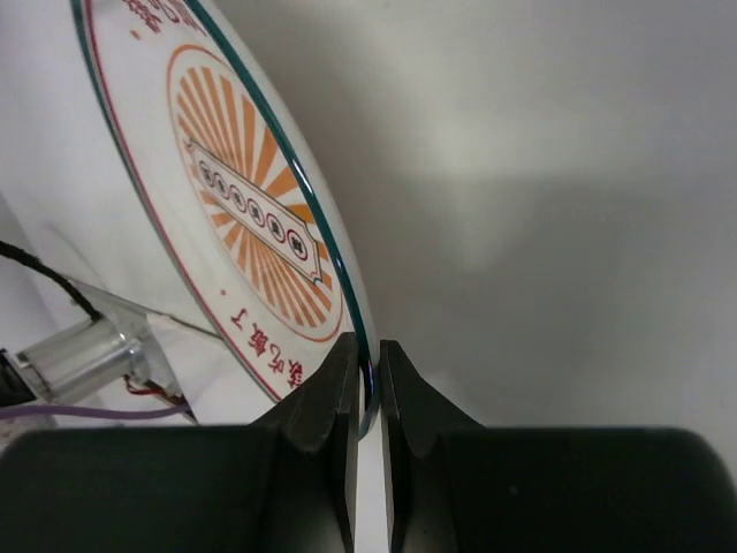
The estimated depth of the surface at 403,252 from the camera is 6.3 inches.
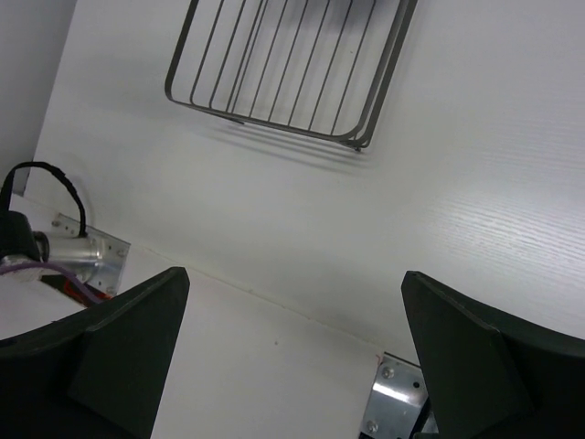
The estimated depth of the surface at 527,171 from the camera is 13.5 inches.
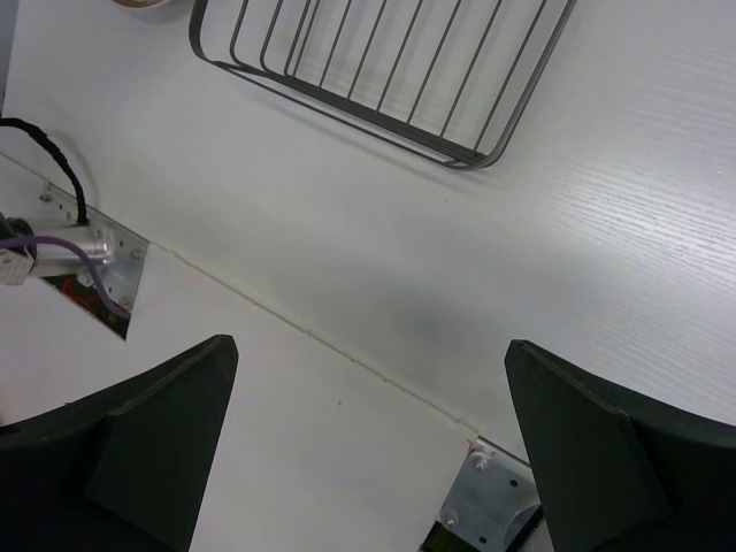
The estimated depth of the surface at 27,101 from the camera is 23.4 inches.
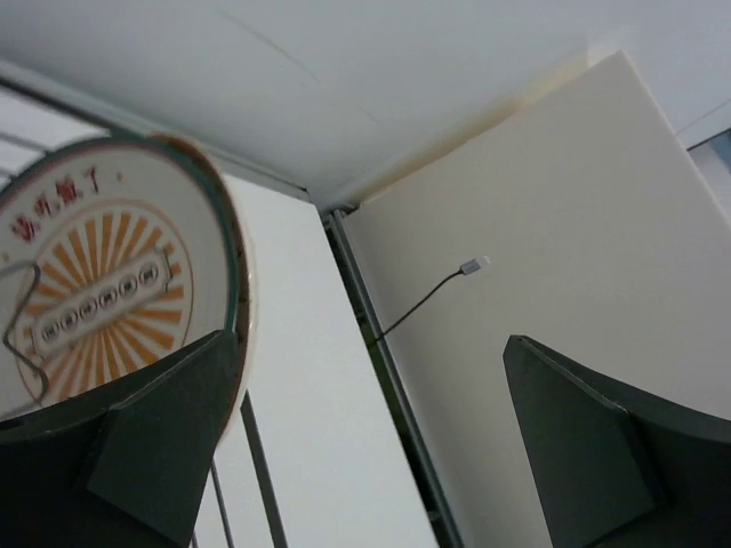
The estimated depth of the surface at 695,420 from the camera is 3.1 inches.
